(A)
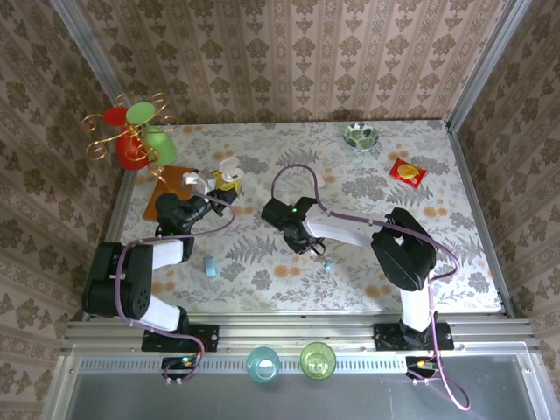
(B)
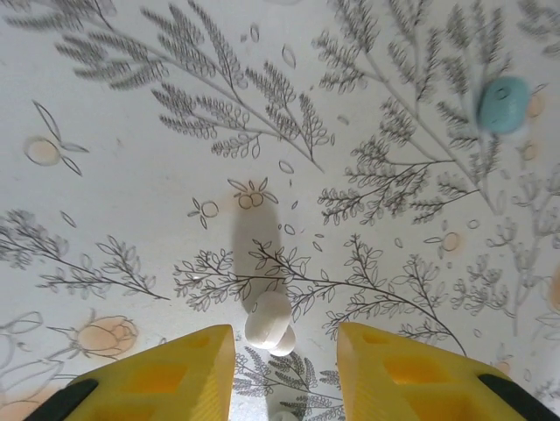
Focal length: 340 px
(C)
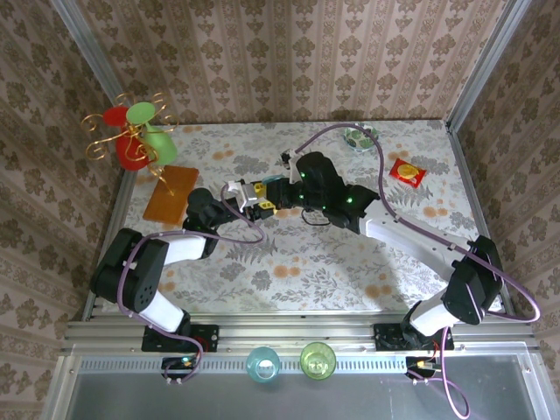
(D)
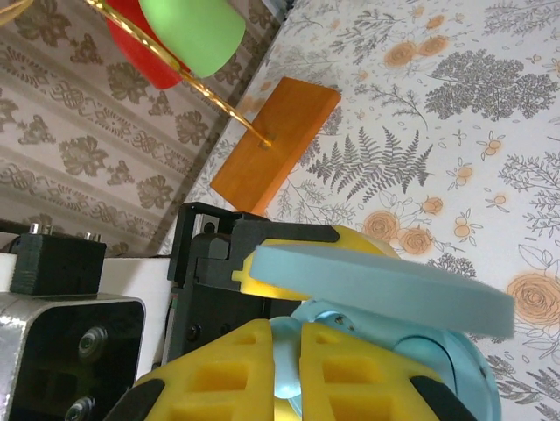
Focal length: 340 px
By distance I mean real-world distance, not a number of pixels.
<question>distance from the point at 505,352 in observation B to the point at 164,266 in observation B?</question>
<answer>About 18.7 cm, straight-line.</answer>
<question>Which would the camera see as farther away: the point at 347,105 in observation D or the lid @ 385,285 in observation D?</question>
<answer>Farther: the point at 347,105 in observation D</answer>
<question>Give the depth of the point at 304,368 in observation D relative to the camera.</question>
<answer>It's 6.7 cm away.</answer>
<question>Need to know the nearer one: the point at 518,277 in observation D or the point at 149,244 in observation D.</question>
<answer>The point at 518,277 in observation D.</answer>
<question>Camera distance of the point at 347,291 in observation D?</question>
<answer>Roughly 6.9 cm from the viewpoint.</answer>
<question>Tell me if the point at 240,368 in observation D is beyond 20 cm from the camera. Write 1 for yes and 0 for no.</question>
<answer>0</answer>
